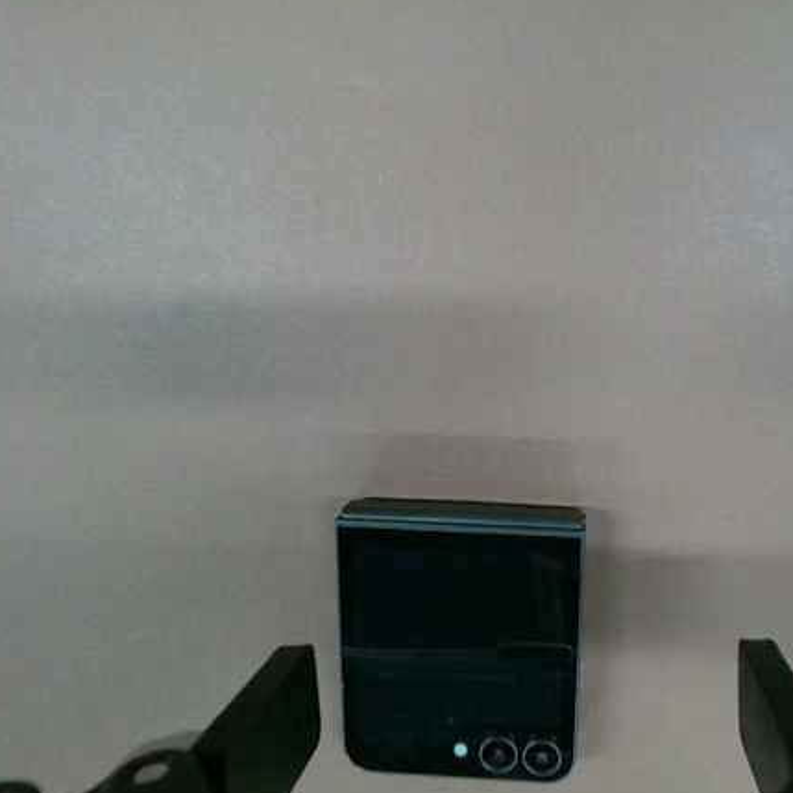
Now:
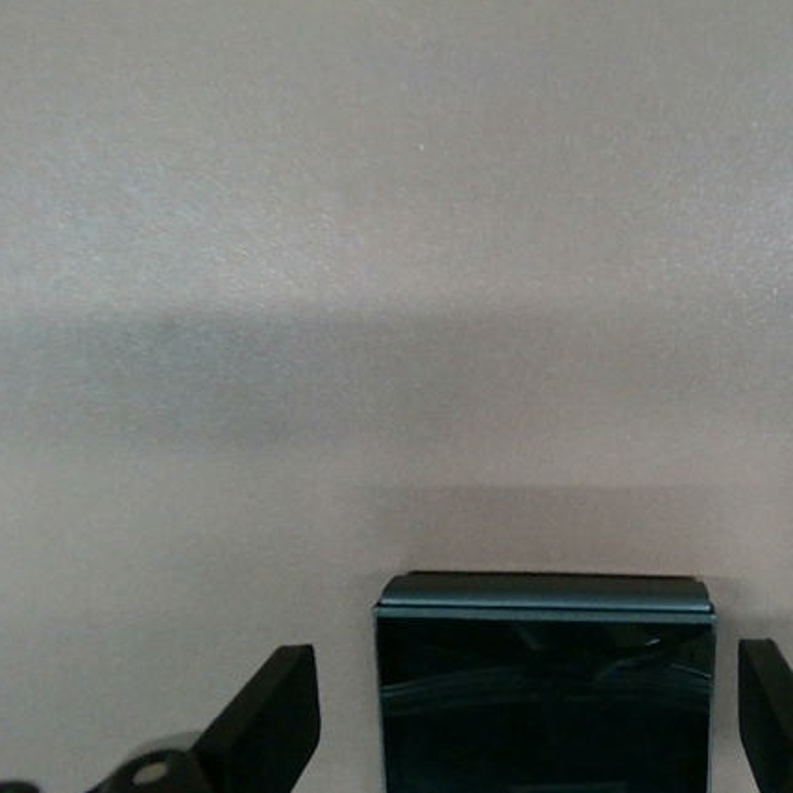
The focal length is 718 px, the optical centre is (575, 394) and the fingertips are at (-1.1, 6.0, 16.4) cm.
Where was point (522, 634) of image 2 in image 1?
[443, 541]
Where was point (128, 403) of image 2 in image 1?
[152, 364]
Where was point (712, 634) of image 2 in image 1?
[580, 545]
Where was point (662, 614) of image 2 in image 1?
[545, 530]
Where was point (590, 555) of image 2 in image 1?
[499, 489]
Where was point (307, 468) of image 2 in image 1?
[288, 417]
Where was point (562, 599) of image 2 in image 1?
[475, 519]
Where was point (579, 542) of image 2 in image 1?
[491, 479]
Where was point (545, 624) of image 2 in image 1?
[460, 534]
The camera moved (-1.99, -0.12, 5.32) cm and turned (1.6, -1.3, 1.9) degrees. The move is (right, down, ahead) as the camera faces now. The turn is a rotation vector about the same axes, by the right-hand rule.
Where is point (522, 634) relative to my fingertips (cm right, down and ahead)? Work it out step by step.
Match in image 1: (443, 541)
Lens distortion: small
Without the rotation = (443, 541) rotated by (-1.6, 1.3, -1.9) degrees = (464, 565)
Disparity in y = 565 - 634 = -69 px
Pixels from centre = 565 - 394 = 171 px
Depth = (focal length * move down - pixels from centre * move ahead) / disparity = (718 * (-0.12) - 171 * 5.32) / (-69) = (-86.16 - 909.72) / (-69) = -995.88 / (-69) = 14.4 cm
Right of the camera = (x - centre x) * depth / focal length = (522 - 575) * 14.4 / 718 = -1.1 cm
Down from the camera = (y - centre y) * depth / focal length = (634 - 394) * 14.4 / 718 = 4.8 cm
Offset = (right, down, depth) - fingertips = (-1.1, 4.8, 14.4) - (-1.1, 6.0, 16.4) = (0.0, -1.2, -2.0) cm
Between the fingers? maybe
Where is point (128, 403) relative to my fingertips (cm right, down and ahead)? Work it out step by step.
Match in image 1: (152, 364)
Lens distortion: small
Without the rotation = (152, 364) rotated by (-1.6, 1.3, -1.9) degrees = (173, 398)
Disparity in x = 173 - 128 = 45 px
Pixels from centre = 173 - 575 = -402 px
Depth = (focal length * move right - pixels from centre * move ahead) / disparity = (718 * (-1.99) - (-402) * 5.32) / 45 = (-1428.82 - (-2138.64)) / 45 = 709.82 / 45 = 15.8 cm
Right of the camera ~ -10.0 cm
Down from the camera ~ 0.2 cm
Offset = (right, down, depth) - fingertips = (-10.0, 0.2, 15.8) - (-1.1, 6.0, 16.4) = (-8.9, -5.8, -0.6) cm
Between the fingers? no
